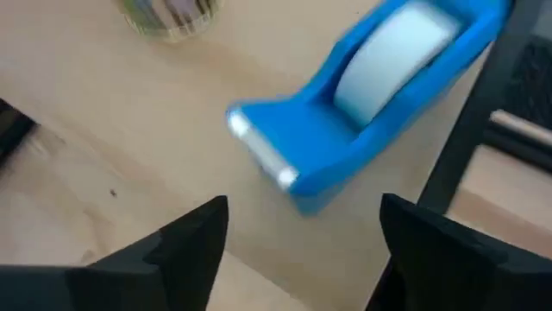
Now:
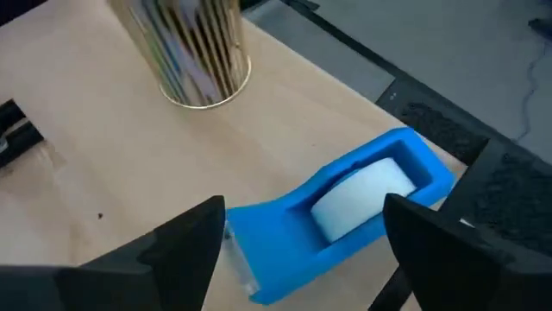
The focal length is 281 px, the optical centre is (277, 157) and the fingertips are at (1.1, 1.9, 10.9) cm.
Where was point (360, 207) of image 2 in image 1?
[390, 73]
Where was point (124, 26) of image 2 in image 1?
out of view
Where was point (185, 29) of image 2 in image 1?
out of view
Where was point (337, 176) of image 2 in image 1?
[356, 47]
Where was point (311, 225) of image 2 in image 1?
[338, 114]
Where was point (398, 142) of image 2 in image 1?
out of view
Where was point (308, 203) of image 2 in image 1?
[329, 90]
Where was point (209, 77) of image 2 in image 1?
out of view
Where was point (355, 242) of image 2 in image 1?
[395, 115]
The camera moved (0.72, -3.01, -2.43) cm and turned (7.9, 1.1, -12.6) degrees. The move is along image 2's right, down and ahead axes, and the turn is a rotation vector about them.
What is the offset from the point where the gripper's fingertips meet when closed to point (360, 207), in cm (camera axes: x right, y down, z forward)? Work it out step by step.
Same point in image 1: (390, 73)
Lens distortion: small
With the camera's turn undone = (390, 73) rotated by (-7.9, -1.1, 12.6) degrees = (392, 139)
Shift in y = 139 − 207 = -68 px
Pixels from centre = 139 − 157 = -18 px
Depth = (focal length × move down − pixels from centre × move ahead) / shift = (281 × (-3.01) − (-18) × (-2.43)) / (-68) = (-845.81 − 43.74) / (-68) = -889.55 / (-68) = 13.1 cm
Right of the camera = (x − centre x) × depth / focal length = (360 − 277) × 13.1 / 281 = 3.9 cm
Down from the camera = (y − centre y) × depth / focal length = (207 − 157) × 13.1 / 281 = 2.3 cm
From the fingertips = (right, down, depth) − fingertips = (3.9, 2.3, 13.1) − (1.1, 1.9, 10.9) = (2.8, 0.4, 2.2) cm
Would closing now pinch that exact spot? no
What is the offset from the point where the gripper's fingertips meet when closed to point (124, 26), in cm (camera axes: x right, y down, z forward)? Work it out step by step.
Same point in image 1: out of view, so can't triangulate
Depth by eye ≈ 18.1 cm
Right of the camera ≈ -10.0 cm
Down from the camera ≈ -8.5 cm
From the fingertips = (right, down, depth) − fingertips = (-10.0, -8.5, 18.1) − (1.1, 1.9, 10.9) = (-11.1, -10.4, 7.2) cm
Would closing now pinch that exact spot? no
